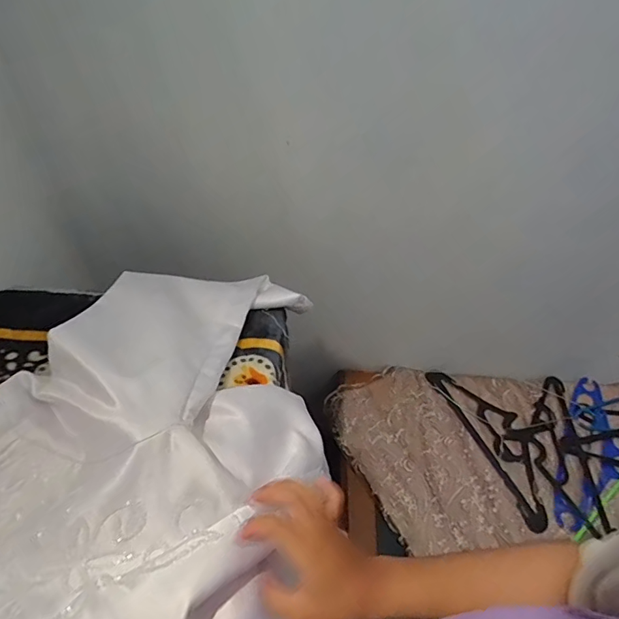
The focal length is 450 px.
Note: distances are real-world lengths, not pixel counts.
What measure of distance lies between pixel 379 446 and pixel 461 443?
0.634 feet

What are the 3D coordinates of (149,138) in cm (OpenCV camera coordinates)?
(-26.0, -27.8, 73.5)

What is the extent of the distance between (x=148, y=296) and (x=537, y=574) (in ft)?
1.718

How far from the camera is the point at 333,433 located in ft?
3.353

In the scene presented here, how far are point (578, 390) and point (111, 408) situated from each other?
1151 mm

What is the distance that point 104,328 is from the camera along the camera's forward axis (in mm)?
535

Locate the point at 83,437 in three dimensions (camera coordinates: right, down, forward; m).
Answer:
(-0.236, 0.133, 0.481)

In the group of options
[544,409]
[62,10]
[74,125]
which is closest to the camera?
[62,10]

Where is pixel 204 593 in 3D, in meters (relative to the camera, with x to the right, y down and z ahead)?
(-0.084, 0.228, 0.372)

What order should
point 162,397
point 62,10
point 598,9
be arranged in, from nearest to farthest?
point 598,9 → point 162,397 → point 62,10

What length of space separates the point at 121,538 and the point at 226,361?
219 mm

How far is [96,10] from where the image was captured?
0.610 meters

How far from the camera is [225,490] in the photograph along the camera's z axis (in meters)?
0.447

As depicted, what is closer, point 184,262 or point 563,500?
point 184,262

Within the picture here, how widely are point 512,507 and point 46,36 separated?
1.152 metres

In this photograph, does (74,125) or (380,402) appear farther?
(380,402)

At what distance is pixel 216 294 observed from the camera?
0.638m

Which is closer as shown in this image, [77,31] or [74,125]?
[77,31]

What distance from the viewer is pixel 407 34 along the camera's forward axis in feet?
1.548

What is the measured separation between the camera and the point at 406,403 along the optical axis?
3.556 feet

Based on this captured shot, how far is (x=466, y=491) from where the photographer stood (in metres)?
0.951

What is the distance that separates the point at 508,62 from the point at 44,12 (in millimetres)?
598

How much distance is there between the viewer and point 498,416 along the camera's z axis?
1.079 m
